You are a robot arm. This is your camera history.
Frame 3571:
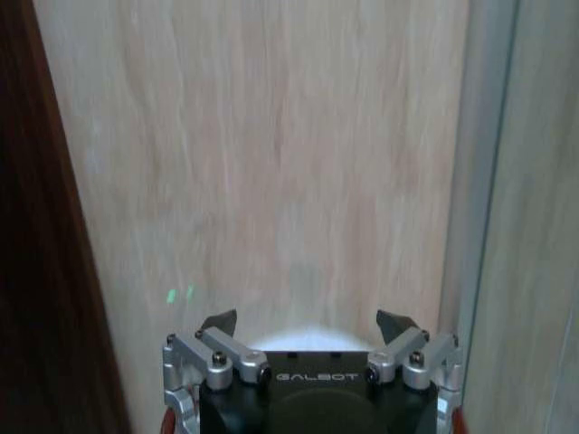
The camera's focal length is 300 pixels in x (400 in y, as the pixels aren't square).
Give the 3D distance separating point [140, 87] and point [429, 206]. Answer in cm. 45.4
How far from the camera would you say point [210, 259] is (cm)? 47.5
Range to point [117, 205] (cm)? 44.2
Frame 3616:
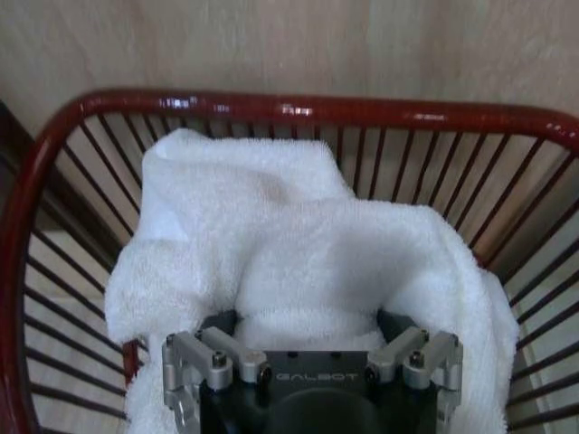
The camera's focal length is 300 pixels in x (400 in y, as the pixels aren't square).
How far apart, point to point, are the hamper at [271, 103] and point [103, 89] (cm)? 15.7
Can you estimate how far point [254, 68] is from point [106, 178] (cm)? 21.6
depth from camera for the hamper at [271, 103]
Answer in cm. 24.3
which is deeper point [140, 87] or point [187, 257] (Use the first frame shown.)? point [187, 257]
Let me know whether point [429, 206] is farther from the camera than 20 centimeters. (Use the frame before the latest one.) yes
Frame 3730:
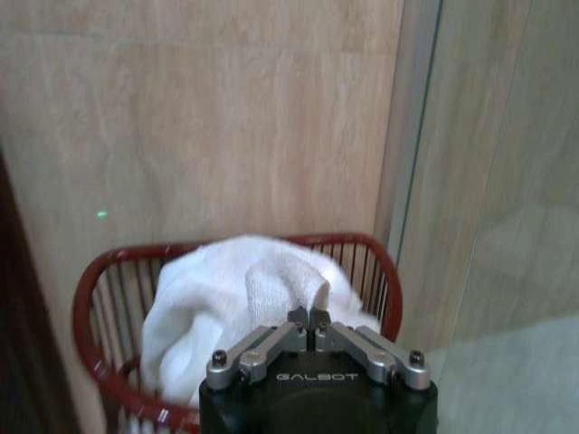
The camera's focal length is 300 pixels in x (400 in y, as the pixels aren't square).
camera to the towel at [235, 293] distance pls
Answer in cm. 33.0
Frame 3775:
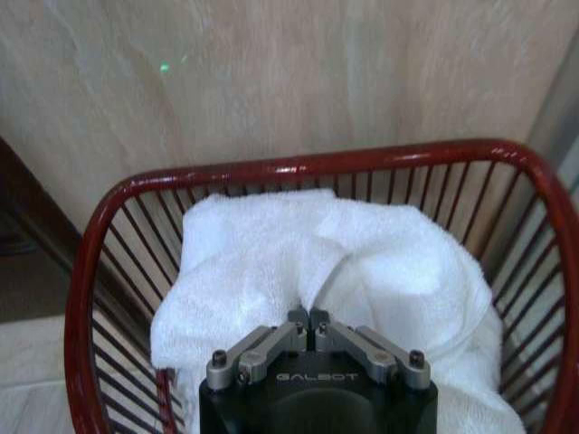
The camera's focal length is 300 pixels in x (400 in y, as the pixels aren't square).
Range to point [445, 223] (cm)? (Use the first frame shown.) 48.7
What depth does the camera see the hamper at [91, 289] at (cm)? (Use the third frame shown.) 34.6
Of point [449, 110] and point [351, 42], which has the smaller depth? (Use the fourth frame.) point [351, 42]
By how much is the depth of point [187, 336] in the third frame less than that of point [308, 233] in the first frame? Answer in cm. 14.1
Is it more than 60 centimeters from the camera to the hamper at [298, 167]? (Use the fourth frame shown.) no
